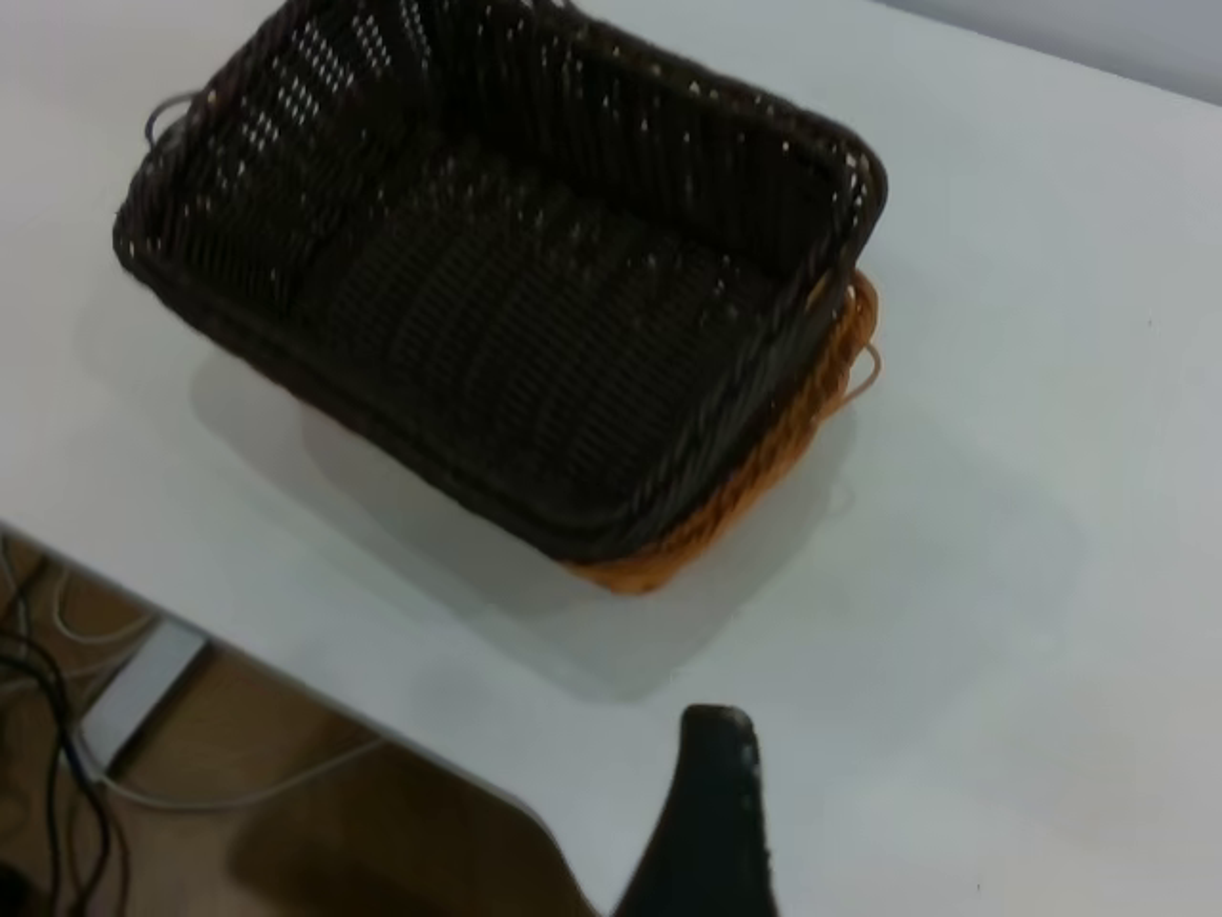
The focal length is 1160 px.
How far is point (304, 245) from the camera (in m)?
0.598
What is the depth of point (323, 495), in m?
0.580
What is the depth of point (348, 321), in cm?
58.9
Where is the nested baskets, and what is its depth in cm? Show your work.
Location: (516, 306)
Edges: (222, 67), (826, 416)
Size in the image = sqrt((826 - 222)^2 + (416 - 67)^2) = 698 px
Actual size: about 31.9 cm
Distance from the camera = focal length * actual size / size in the image = 1160 * 31.9 / 698 = 53.0 cm
